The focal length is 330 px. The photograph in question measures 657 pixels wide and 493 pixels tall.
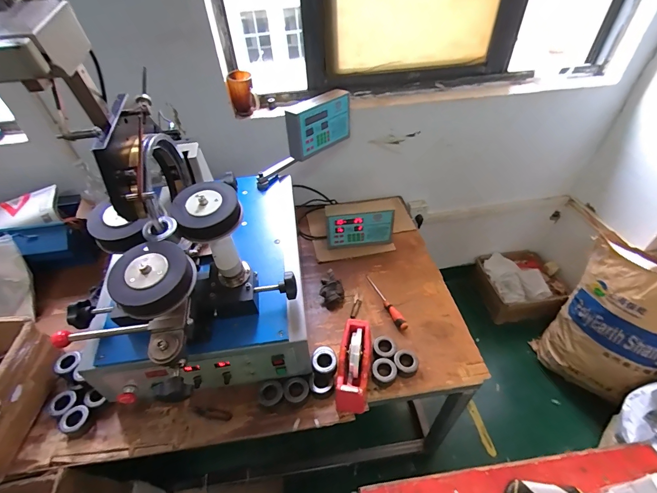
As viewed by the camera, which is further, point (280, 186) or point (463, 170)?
point (463, 170)

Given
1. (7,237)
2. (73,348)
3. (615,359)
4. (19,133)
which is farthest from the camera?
(615,359)

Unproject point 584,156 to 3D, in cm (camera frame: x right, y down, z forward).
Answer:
(102.5, -36.1, 133.1)

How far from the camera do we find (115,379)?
745 mm

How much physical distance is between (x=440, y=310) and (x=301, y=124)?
0.67 meters

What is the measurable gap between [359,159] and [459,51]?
1.594ft

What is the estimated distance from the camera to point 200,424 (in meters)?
0.79

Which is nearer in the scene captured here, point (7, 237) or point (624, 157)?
point (7, 237)

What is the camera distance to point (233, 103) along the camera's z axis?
1098mm

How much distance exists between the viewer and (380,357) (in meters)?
0.85

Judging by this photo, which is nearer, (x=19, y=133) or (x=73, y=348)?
(x=73, y=348)

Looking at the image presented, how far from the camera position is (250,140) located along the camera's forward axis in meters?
1.20

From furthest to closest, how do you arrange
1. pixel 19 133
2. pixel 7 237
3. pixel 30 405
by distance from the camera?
pixel 19 133, pixel 7 237, pixel 30 405

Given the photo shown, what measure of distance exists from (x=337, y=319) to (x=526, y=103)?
104.0 cm

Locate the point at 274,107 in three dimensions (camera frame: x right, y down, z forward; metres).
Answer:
(-0.184, -0.472, 1.131)

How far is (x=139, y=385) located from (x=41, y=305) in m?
0.51

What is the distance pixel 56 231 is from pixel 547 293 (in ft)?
6.34

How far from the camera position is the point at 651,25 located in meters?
1.04

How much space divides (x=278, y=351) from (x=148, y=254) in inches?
13.37

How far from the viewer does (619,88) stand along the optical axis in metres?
1.17

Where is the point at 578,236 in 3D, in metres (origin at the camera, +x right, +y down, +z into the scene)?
(1.312, -0.054, 1.743)

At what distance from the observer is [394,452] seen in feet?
4.04

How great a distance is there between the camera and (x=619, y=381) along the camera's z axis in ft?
4.00
